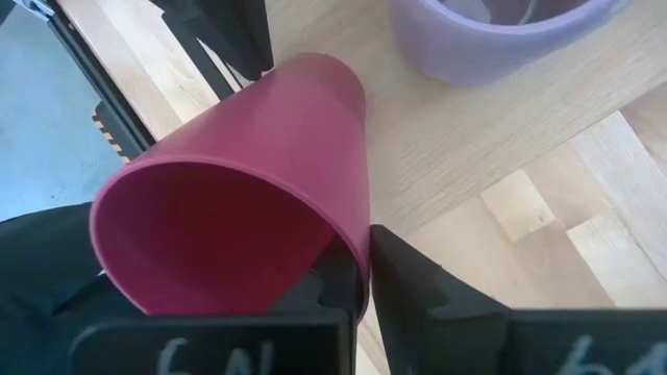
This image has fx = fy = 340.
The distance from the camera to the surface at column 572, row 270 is 34.7 cm.
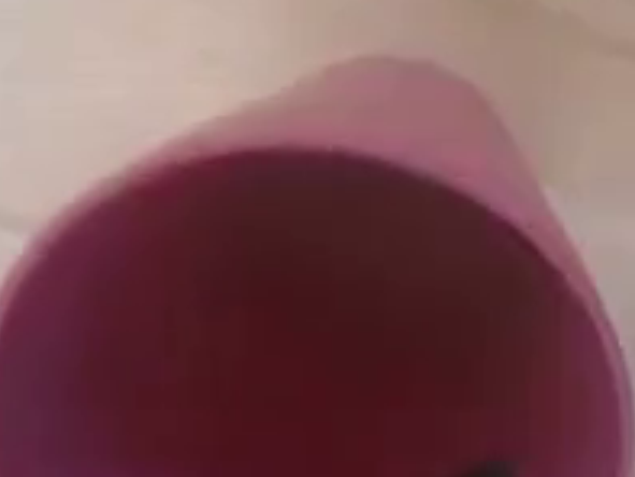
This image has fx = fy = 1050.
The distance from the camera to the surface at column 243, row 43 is 25.3 cm.
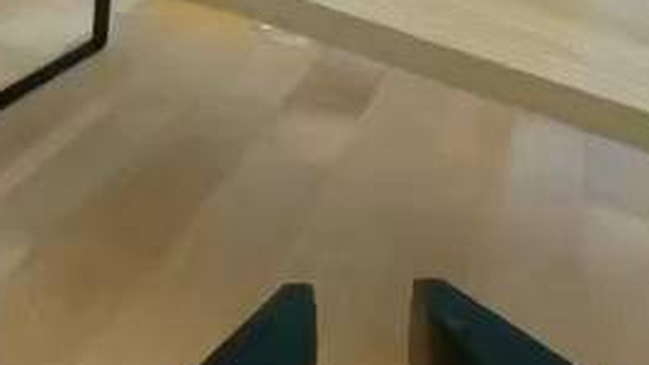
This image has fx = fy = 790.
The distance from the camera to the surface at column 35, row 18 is 51.0 cm.
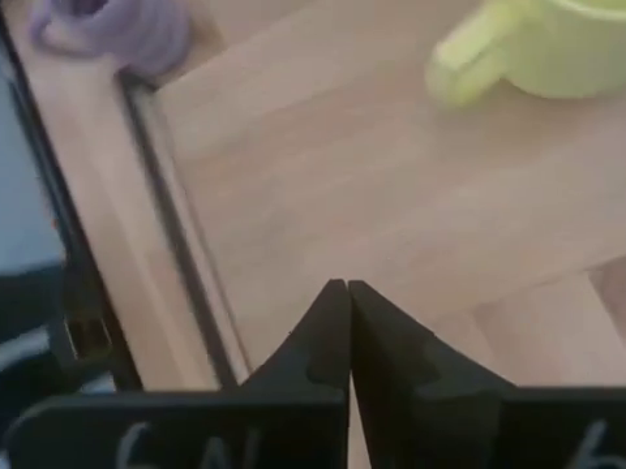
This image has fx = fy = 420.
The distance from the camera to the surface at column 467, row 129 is 23.0 cm.
